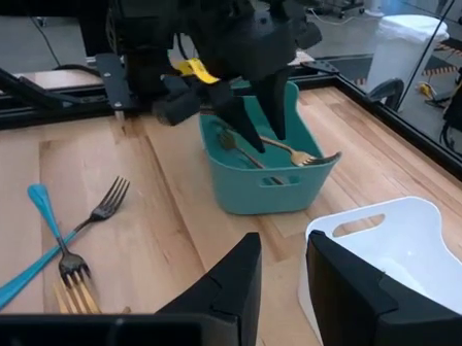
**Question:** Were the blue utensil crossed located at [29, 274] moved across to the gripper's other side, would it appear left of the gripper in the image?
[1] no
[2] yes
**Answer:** [1] no

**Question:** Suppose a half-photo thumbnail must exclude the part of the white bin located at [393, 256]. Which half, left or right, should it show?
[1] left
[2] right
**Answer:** [1] left

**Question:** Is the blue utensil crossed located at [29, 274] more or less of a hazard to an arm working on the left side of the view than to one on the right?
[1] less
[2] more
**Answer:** [2] more

